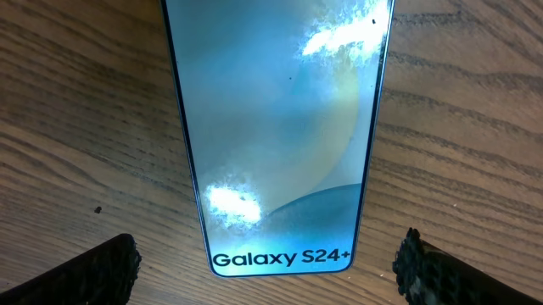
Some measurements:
How far is the phone seen at (277, 60) from the end effector fingertips in centimeters?
About 6.6 centimeters

